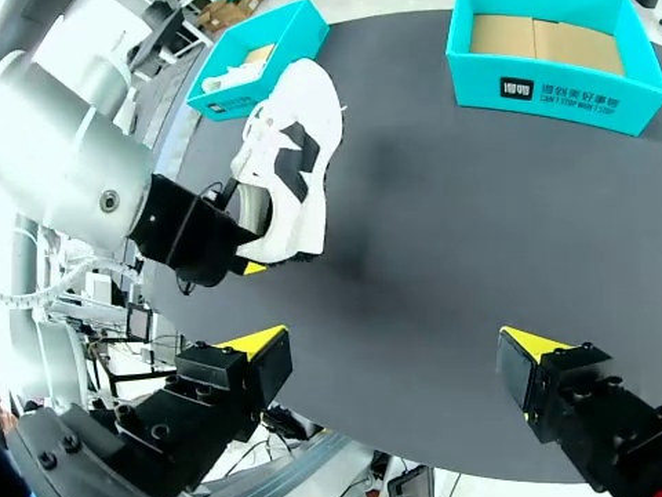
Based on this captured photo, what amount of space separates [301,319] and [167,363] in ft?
6.129

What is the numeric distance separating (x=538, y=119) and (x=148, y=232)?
57.8 centimetres

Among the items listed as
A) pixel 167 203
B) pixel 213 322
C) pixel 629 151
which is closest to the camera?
pixel 167 203

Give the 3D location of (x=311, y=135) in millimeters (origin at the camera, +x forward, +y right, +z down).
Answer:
(351, -30, -141)

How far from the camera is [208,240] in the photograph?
0.239m

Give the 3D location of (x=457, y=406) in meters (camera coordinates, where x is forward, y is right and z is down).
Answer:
(0.388, 0.188, 0.263)

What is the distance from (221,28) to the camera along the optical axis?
2873 millimetres

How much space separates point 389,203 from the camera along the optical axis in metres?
0.495

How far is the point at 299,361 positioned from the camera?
54.5 centimetres

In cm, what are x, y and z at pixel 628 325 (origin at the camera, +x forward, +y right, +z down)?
(25.8, 44.5, 13.8)

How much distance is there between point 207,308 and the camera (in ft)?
2.337

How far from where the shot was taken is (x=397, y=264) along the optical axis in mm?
472

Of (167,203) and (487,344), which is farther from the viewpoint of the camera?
(487,344)

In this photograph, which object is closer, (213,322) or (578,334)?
(578,334)

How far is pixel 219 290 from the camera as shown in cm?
69.1

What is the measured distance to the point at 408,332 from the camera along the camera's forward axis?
44.7 centimetres

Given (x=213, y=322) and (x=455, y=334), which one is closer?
(x=455, y=334)

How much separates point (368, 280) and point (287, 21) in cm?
76.4

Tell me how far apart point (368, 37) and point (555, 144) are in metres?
0.521

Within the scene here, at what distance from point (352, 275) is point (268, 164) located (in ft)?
0.845

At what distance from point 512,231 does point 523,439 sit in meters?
0.357

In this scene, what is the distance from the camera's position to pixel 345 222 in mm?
534

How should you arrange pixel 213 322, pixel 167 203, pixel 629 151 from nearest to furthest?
pixel 167 203, pixel 629 151, pixel 213 322
